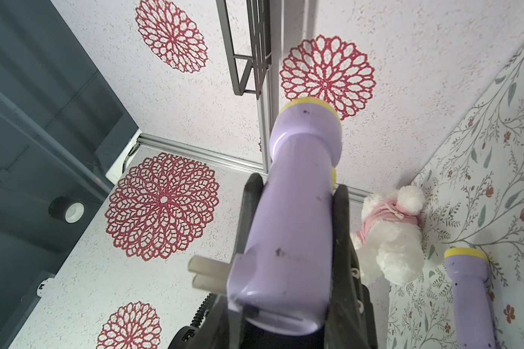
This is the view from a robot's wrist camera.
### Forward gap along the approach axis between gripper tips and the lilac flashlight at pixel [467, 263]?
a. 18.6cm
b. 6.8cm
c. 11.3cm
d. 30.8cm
a.

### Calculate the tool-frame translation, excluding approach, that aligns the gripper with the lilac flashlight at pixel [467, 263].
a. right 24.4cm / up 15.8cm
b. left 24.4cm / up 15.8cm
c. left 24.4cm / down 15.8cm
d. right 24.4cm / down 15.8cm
d.

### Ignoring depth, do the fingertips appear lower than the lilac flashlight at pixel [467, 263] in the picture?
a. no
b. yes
b.

